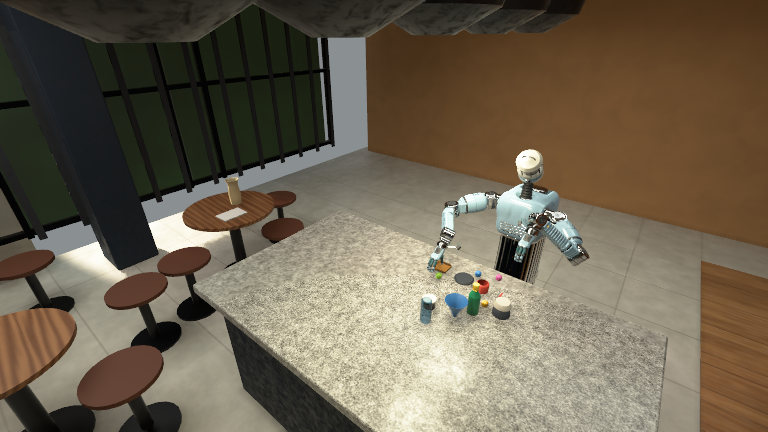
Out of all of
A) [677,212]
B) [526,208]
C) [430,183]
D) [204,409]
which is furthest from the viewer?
[430,183]

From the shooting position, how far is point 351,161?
22.199 feet

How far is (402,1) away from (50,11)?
25.83 inches

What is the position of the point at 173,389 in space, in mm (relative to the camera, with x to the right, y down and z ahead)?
(-1466, 1208, 2483)

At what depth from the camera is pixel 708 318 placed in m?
3.066

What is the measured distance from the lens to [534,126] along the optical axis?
203.08 inches

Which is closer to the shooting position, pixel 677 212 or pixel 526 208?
pixel 526 208

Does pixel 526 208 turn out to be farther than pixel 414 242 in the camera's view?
No

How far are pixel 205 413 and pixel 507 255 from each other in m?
2.245

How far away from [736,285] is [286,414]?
167.23 inches

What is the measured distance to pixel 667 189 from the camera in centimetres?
445.0

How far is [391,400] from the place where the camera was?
55.47 inches

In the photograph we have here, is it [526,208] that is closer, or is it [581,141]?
[526,208]

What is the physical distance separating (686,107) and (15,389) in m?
6.055

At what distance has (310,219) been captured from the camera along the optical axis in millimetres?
4703

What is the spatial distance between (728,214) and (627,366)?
13.201 ft

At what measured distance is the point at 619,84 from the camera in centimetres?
436.4

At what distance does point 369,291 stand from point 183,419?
152.6cm

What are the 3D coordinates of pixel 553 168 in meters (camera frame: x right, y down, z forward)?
(2.475, -0.694, 5.208)

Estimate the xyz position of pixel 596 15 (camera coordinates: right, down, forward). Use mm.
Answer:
(2538, -2394, 4259)

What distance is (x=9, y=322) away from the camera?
2.036m

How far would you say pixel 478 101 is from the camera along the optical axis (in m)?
5.537

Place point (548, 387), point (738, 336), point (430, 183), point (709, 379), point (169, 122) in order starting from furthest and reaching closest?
point (430, 183) > point (169, 122) > point (738, 336) > point (709, 379) > point (548, 387)
